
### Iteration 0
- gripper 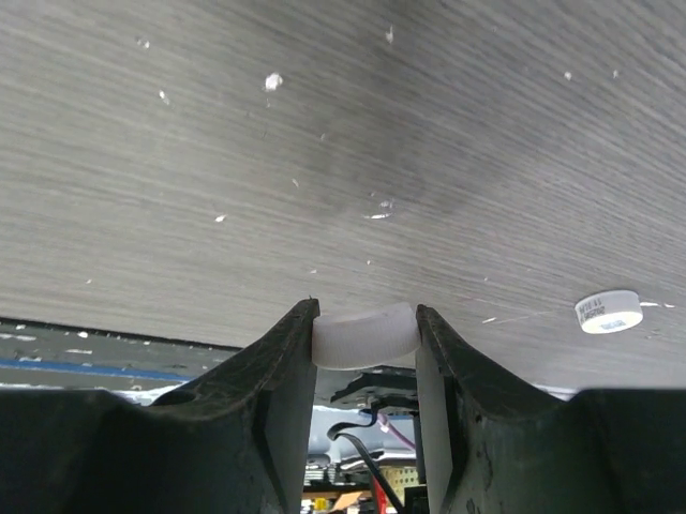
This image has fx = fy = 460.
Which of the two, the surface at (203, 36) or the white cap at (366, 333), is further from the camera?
The white cap at (366, 333).
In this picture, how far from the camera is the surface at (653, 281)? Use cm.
21.0 cm.
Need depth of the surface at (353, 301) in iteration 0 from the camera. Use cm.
22.4 cm.
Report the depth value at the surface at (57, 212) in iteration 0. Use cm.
15.4 cm.

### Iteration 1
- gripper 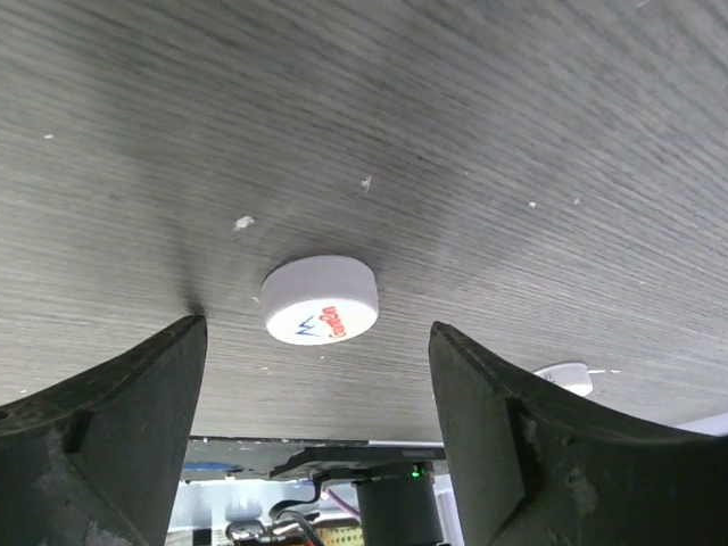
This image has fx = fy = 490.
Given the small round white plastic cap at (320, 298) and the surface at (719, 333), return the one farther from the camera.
The surface at (719, 333).
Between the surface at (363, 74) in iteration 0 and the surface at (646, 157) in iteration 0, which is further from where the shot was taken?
The surface at (646, 157) in iteration 0.

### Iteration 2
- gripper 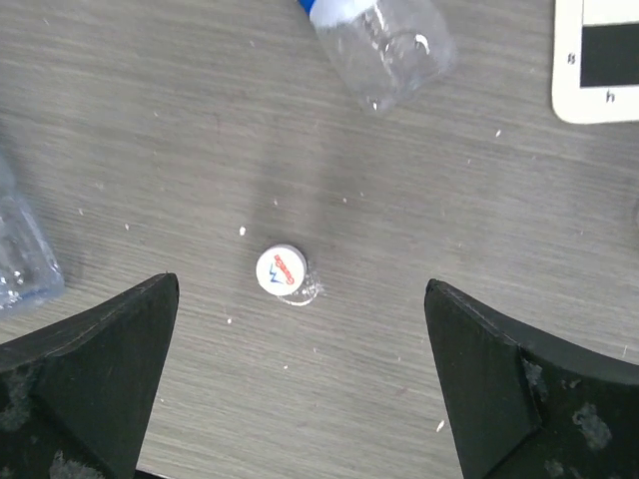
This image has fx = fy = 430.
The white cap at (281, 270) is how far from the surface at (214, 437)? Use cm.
13.4 cm.

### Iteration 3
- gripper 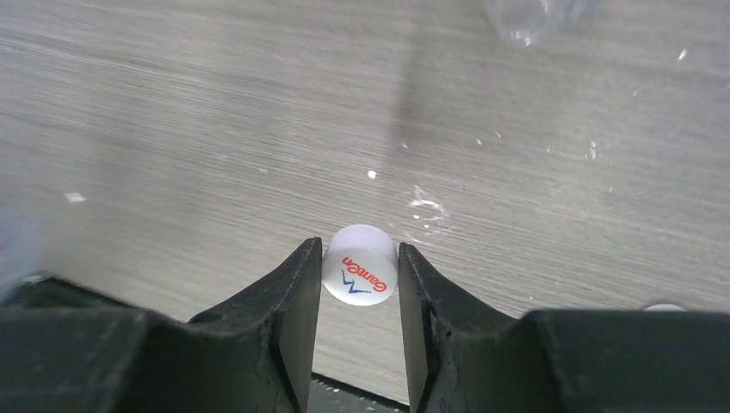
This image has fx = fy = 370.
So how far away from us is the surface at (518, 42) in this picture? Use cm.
19.9 cm.
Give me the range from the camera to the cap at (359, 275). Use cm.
14.4 cm.
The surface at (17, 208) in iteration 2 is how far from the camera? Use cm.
26.1 cm.
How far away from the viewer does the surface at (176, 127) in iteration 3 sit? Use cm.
27.5 cm.
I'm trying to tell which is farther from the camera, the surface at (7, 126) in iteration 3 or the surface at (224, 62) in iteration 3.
The surface at (7, 126) in iteration 3.
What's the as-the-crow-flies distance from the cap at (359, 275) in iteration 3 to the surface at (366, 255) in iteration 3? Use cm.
0.9 cm.
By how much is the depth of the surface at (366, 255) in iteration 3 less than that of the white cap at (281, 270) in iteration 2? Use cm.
13.2 cm.
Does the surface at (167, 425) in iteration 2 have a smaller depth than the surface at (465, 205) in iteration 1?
Nope.
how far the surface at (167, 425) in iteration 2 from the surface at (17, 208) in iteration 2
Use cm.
17.7 cm.
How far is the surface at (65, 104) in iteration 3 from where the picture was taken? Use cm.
29.5 cm.
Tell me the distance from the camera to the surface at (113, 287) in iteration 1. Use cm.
12.6 cm.
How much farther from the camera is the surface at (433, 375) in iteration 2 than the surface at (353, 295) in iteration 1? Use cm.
16.1 cm.
